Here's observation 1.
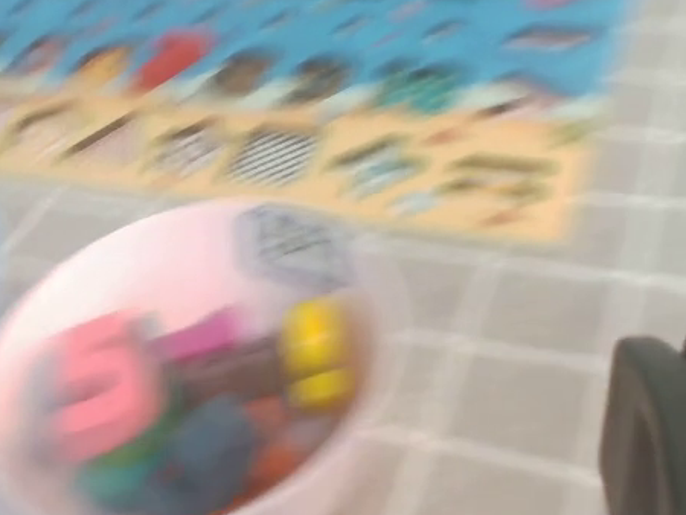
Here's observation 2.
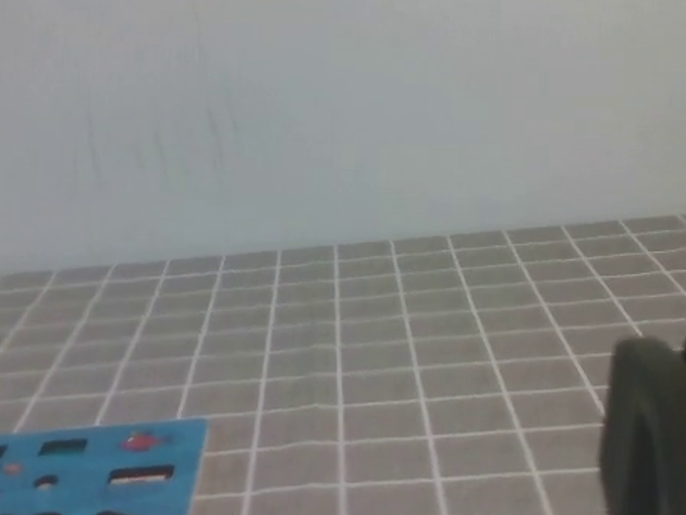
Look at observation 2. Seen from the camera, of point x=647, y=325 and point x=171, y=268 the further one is point x=171, y=268.
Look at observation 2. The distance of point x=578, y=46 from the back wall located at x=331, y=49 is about 19.1 cm.
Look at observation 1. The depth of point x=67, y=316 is 29.2 cm.
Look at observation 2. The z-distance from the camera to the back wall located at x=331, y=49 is 71.7 cm.
